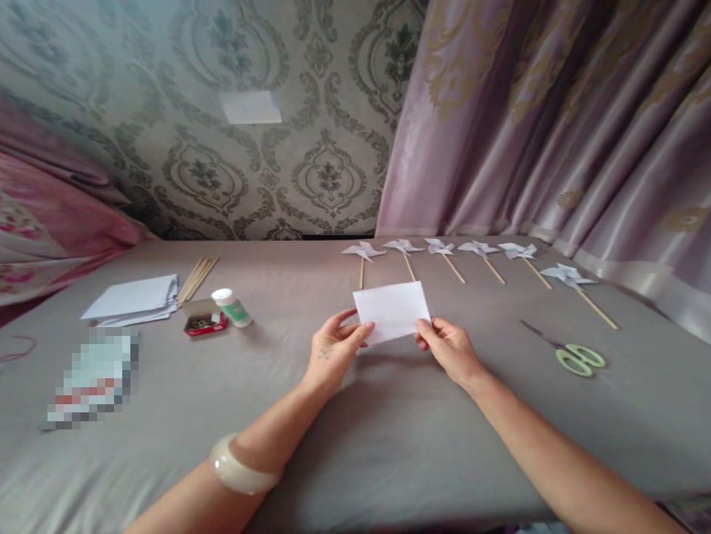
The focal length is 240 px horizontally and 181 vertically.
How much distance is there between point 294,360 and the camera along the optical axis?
1.194 feet

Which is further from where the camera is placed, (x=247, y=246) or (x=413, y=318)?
(x=247, y=246)

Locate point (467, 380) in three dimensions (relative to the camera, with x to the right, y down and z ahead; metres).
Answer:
(0.137, 0.183, 0.275)

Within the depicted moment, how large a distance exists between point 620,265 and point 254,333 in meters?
0.852

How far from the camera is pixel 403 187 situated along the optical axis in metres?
0.645

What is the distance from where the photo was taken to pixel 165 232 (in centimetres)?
89.9

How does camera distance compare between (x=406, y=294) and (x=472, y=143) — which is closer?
(x=406, y=294)

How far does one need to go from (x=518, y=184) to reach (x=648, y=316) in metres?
0.541

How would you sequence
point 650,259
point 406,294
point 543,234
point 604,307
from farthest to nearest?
point 543,234
point 650,259
point 604,307
point 406,294

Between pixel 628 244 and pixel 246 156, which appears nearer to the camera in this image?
pixel 628 244

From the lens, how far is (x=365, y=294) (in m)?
0.341

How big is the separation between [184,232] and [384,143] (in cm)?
78.2

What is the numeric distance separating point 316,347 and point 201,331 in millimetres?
242

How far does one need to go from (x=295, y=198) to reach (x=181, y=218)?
41.2 centimetres

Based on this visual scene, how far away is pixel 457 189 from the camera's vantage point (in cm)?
71.0

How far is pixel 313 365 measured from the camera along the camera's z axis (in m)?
0.285

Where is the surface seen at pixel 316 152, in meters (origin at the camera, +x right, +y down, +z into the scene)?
(-0.103, -0.415, 0.672)

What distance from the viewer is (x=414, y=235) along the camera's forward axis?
30.24 inches

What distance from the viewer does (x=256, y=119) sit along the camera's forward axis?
1.997 ft

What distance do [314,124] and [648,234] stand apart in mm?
853

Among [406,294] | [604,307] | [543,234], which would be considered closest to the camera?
[406,294]

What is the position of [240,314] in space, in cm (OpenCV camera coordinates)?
(-19.6, 10.8, 41.8)

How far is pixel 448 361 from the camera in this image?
0.949 ft
